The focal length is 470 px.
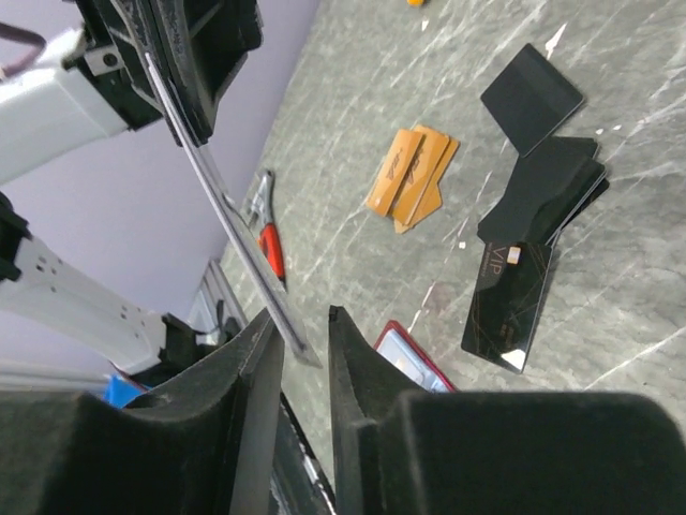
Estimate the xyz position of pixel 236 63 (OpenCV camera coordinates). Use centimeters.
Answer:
(-4.5, -8.2, 19.4)

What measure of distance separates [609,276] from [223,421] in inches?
10.80

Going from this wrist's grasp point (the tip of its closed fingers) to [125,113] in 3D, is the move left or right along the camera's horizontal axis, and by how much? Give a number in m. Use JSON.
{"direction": "left", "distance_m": 0.129}

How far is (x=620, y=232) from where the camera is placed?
275 mm

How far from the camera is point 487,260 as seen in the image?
1.126 feet

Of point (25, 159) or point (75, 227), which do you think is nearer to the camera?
point (25, 159)

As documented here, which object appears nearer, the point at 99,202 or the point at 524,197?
the point at 524,197

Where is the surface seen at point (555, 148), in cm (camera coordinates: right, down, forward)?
(14.4, -7.4, 32.1)

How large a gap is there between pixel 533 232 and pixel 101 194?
26.88 inches

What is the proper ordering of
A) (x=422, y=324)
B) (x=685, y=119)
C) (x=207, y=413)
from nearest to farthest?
(x=207, y=413) < (x=685, y=119) < (x=422, y=324)

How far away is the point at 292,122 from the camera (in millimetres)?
717

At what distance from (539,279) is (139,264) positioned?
28.20 inches

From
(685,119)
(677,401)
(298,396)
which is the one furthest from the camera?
(298,396)

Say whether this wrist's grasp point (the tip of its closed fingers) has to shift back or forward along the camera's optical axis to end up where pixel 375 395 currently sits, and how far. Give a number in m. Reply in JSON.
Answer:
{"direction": "back", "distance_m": 0.072}

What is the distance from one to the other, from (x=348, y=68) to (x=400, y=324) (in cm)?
36.4

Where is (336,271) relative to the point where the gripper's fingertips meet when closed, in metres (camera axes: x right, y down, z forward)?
(0.004, -0.002, 0.367)

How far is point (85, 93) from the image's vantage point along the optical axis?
0.281 metres

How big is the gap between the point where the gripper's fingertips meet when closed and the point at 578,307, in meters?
0.206

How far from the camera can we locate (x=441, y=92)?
440mm

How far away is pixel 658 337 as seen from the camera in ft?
0.811

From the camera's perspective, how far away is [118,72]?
271 mm

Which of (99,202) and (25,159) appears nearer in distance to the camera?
(25,159)

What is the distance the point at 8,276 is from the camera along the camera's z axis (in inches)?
15.13

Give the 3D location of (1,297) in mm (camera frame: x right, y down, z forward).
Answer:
(-302, 36, 395)

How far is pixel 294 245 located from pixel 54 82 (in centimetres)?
37.0

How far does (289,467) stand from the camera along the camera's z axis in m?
0.498

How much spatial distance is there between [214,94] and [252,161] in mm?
674
